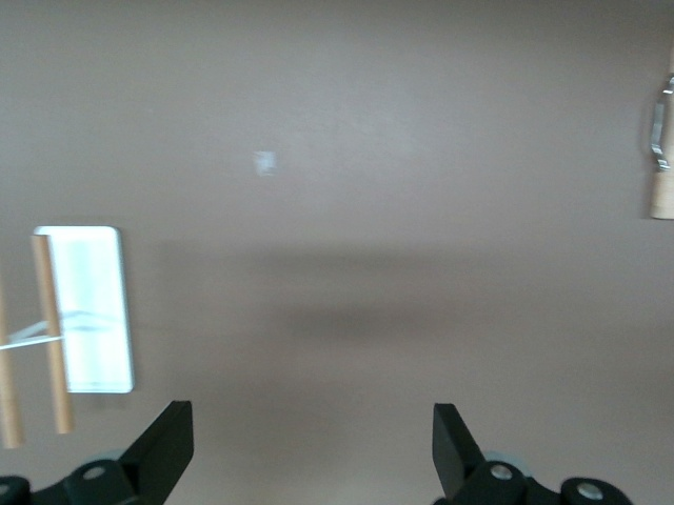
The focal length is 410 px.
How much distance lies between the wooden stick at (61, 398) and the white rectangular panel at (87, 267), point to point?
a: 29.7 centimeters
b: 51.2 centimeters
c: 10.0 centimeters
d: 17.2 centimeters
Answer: d: 17.2 centimeters
